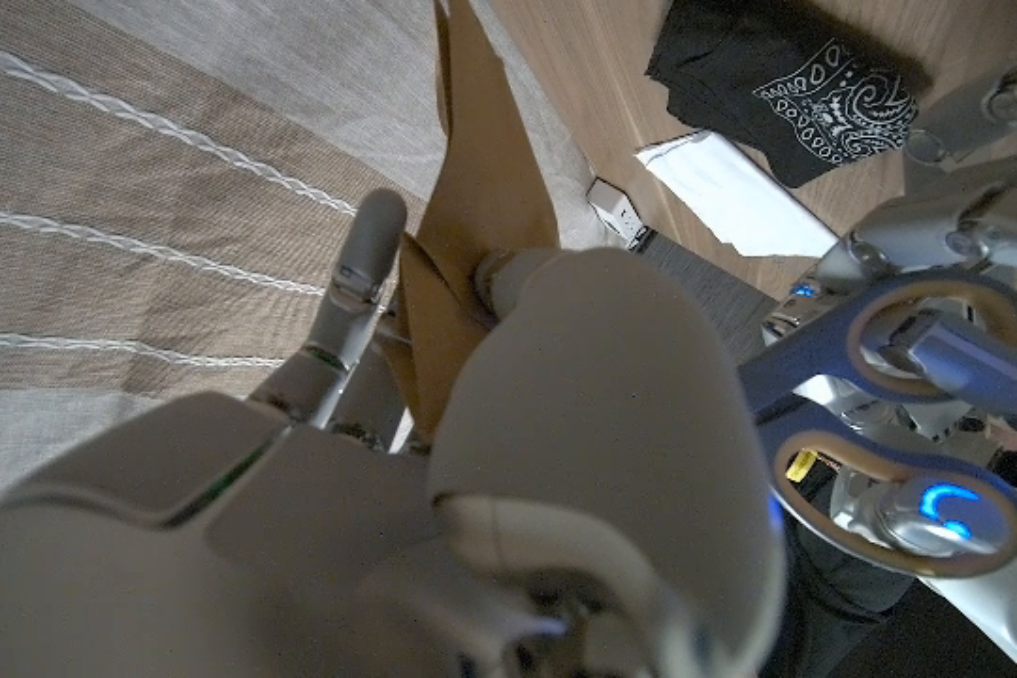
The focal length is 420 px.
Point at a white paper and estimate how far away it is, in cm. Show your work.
Position in the image: (744, 206)
Opposite edges: (669, 141), (798, 254)
Span in pixels = sqrt((798 - 669)^2 + (254 - 141)^2) = 171 px
Physical span ≈ 21.5 cm
Depth = focal length * physical span / span in pixels = 420 * 21.5 / 171 = 52.8 cm
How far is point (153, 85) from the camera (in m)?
0.336
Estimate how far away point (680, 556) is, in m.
0.045
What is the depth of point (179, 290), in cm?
41.7
